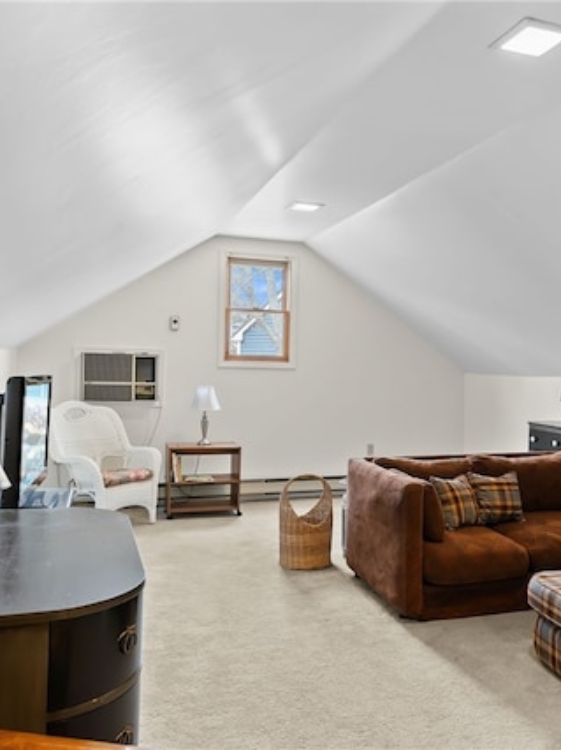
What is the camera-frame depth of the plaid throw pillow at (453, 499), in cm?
436.3
